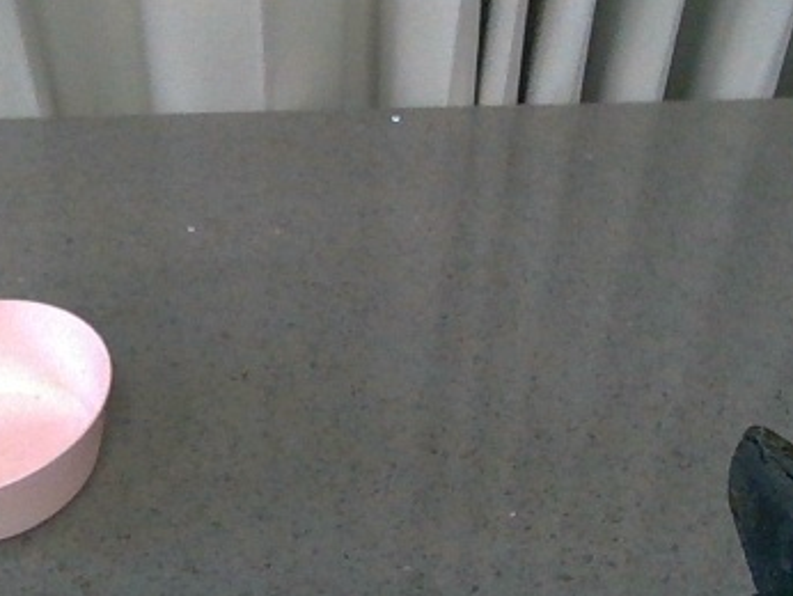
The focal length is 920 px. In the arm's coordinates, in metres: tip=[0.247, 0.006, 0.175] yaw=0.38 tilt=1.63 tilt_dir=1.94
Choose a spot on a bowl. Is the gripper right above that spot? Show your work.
Bowl: at (14, 372)
Where the gripper would land: below the picture
Gap right in the picture ≈ -0.140 m
Gap up in the picture ≈ 0.284 m
Picture right, in the arm's axes = (cos(yaw), sin(yaw)) = (cos(0.38), sin(0.38)) = (0.929, 0.371)
Picture up, in the arm's axes = (-sin(yaw), cos(yaw)) = (-0.371, 0.929)
Move = gap right * picture right + gap up * picture up = -0.140 * (0.929, 0.371) + 0.284 * (-0.371, 0.929) = (-0.235, 0.212) m
Goal = tip + move = (0.247, 0.006) + (-0.235, 0.212) = (0.012, 0.218) m
Length of the move = sqrt((-0.235)^2 + 0.212^2) = 0.316 m
Lined up (within 0.02 m)? 0.316 >= 0.02, so no
